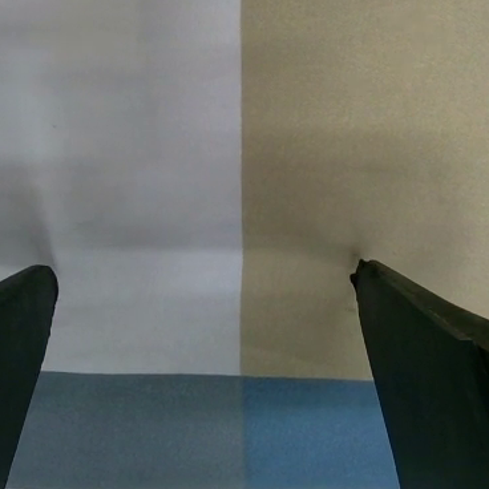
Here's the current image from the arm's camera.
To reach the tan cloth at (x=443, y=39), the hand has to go right.
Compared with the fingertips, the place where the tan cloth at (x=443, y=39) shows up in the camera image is higher.
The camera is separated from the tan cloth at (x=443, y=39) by 12.6 cm.
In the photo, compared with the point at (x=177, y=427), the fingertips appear higher.
